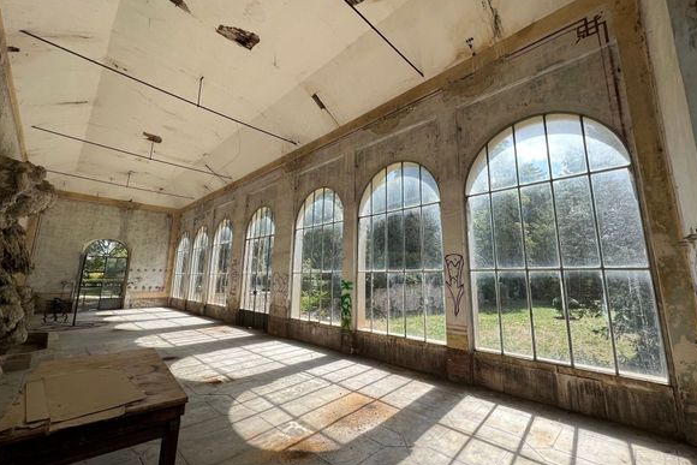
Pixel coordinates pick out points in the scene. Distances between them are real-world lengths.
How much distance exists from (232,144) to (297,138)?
8.54 ft

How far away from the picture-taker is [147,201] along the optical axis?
1525cm

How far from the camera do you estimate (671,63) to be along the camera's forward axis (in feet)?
7.78

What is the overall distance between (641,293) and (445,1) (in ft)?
15.7

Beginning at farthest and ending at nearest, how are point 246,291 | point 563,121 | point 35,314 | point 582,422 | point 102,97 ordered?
point 35,314
point 246,291
point 102,97
point 563,121
point 582,422

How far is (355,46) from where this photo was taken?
5494 millimetres

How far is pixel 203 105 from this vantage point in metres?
7.40

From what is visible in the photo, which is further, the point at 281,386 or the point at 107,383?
the point at 281,386

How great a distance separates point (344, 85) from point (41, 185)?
22.5 ft

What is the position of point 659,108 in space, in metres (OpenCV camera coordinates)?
(3.37, -1.35, 3.12)

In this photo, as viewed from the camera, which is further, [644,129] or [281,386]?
[281,386]

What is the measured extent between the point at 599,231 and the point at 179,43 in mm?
7604

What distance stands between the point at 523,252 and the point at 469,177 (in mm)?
1486

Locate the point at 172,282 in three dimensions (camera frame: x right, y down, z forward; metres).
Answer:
(-9.32, 2.66, 15.82)

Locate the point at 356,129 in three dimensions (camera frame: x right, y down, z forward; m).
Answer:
(0.20, -2.47, 6.97)

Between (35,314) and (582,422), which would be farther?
(35,314)

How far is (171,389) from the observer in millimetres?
2033

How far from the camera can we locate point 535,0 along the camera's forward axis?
4.18 metres

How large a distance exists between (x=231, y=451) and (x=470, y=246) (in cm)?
410

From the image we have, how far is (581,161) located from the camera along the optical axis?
3938 millimetres

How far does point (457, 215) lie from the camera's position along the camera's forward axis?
4.91m

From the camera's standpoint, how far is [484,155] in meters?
4.82

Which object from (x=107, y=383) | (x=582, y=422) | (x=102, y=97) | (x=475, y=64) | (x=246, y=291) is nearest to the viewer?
(x=107, y=383)
